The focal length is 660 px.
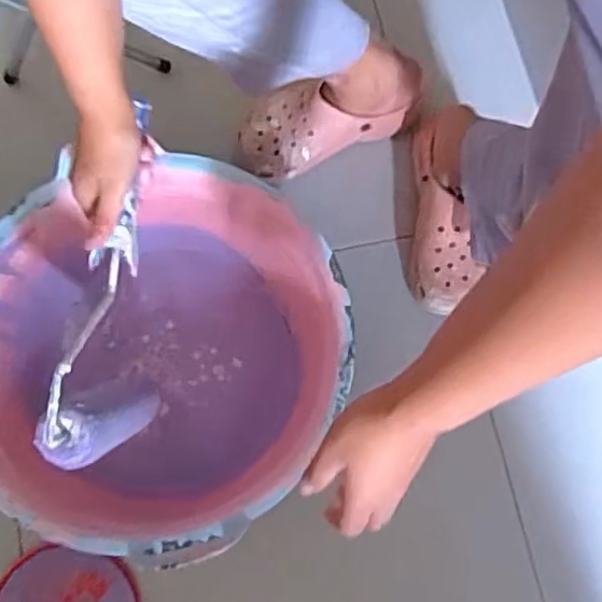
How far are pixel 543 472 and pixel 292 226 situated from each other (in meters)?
0.448

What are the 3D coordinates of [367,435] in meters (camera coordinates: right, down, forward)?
(0.044, 0.089, 0.443)

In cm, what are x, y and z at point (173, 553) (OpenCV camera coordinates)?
(-11.8, 23.3, 61.0)

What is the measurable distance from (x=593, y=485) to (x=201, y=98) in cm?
73.1

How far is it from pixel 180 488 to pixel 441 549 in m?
0.398

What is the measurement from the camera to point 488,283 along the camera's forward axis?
0.354 meters

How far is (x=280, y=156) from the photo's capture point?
0.847 meters

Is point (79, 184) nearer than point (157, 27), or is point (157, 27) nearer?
point (79, 184)

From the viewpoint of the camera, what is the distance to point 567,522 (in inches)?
32.44

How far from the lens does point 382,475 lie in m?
0.468

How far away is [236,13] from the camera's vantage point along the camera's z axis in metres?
0.625

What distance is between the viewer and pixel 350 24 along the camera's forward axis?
71.8 cm

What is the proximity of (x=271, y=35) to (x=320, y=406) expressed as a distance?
0.378m

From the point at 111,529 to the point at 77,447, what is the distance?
156mm

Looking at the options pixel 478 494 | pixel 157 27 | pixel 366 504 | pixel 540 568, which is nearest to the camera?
pixel 366 504

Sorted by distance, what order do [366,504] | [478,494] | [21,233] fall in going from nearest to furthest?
[366,504], [21,233], [478,494]

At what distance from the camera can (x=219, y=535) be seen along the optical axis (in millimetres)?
627

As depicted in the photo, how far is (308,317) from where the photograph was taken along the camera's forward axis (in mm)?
768

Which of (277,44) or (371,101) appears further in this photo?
(371,101)

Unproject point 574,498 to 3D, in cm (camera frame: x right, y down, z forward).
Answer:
(33.7, 24.3, 83.4)

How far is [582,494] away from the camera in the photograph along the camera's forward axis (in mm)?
833

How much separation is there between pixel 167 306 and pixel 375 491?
1.516 feet

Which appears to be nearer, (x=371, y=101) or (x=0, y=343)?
(x=0, y=343)
